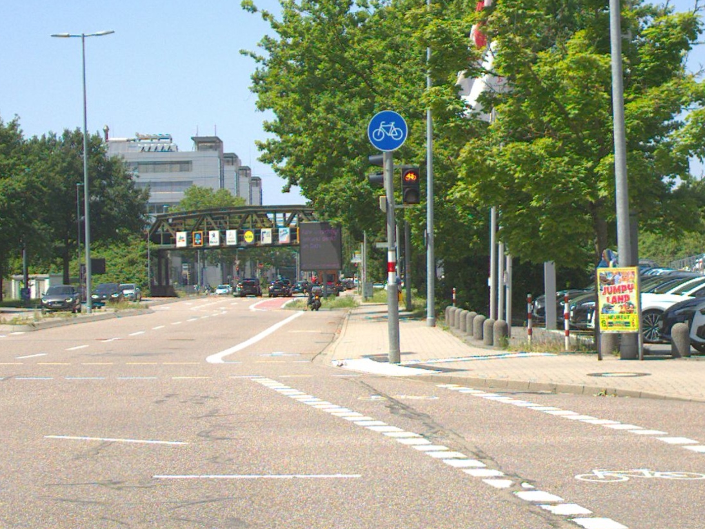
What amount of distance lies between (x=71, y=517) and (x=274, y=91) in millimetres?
67144

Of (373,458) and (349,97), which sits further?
(349,97)

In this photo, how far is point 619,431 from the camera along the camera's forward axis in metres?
18.6

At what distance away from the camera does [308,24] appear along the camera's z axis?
67035mm

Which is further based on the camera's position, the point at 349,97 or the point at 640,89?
the point at 349,97

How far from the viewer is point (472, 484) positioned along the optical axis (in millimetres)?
14407

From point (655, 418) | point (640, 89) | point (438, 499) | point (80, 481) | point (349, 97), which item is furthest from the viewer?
point (349, 97)

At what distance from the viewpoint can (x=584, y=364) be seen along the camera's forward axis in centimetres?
2895

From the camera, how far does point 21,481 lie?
1476cm

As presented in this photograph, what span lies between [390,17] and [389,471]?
51.1 m

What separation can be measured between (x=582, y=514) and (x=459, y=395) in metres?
11.7

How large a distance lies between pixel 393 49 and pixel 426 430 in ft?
152

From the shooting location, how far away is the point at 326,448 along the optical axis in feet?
57.0

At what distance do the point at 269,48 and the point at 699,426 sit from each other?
48.9m

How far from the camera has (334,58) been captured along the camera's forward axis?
223 ft

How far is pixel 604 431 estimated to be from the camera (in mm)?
18646

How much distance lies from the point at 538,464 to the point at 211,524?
13.1 ft

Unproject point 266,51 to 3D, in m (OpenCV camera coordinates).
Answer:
(-2.62, -6.40, 67.11)

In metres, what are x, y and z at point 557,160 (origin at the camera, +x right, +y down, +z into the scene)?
(2.99, -1.51, 32.17)

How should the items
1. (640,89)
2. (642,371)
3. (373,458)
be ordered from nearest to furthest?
(373,458), (642,371), (640,89)

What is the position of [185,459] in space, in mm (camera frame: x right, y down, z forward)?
(-1233, 1430, 16307)

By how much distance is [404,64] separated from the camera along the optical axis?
208ft

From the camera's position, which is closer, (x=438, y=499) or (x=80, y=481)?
(x=438, y=499)
